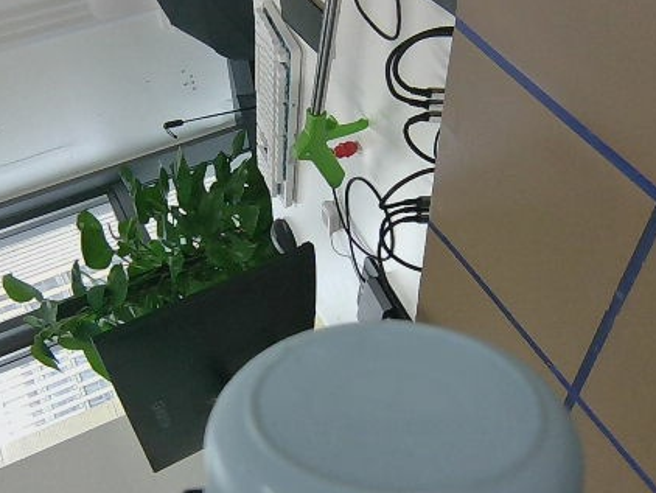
Which is the more distant of the spot at pixel (279, 321) and the spot at pixel (544, 398)?
=> The spot at pixel (279, 321).
Camera-wise, the spot at pixel (235, 321) or the spot at pixel (645, 142), which is closer?
=> The spot at pixel (645, 142).
Compute the depth of the spot at pixel (356, 248) in camera coordinates.
=> 124.6 cm.
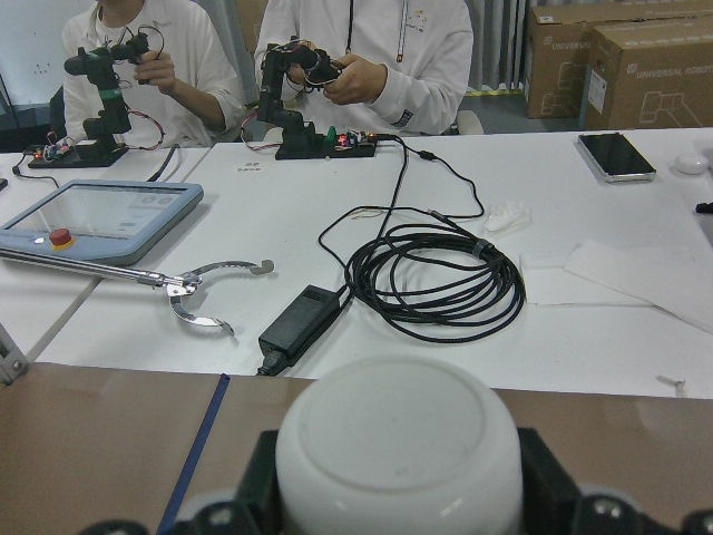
Which is the more distant of the spot at pixel (526, 347) and the spot at pixel (25, 280)?
=> The spot at pixel (25, 280).
Camera-wise, the spot at pixel (389, 22) or the spot at pixel (372, 136), which is closer?
=> The spot at pixel (372, 136).
Compute the depth of the spot at pixel (409, 480) in camera coordinates.
=> 11.0 cm.
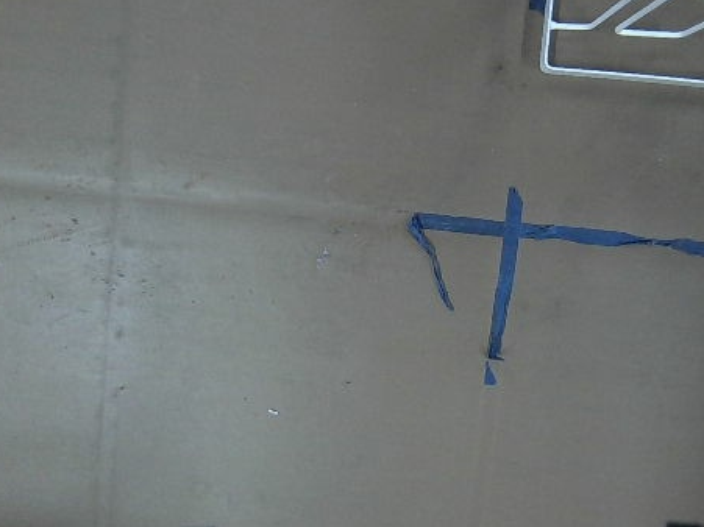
Compute the depth of the spot at pixel (222, 234) in camera coordinates.
=> 47.0 cm.
